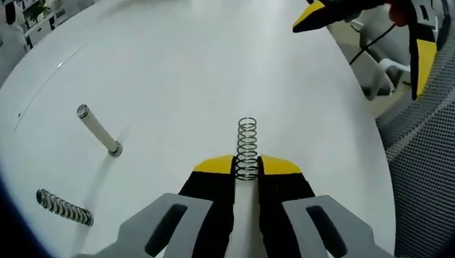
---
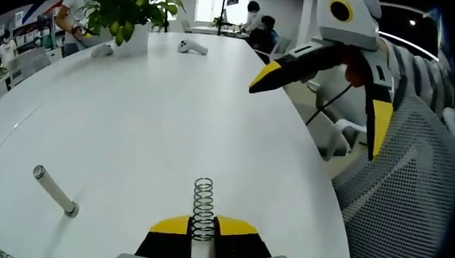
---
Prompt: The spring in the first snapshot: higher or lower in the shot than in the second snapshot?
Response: Higher

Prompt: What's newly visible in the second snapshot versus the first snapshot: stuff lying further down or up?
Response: Up

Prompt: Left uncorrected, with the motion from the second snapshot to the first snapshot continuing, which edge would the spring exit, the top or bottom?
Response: Top

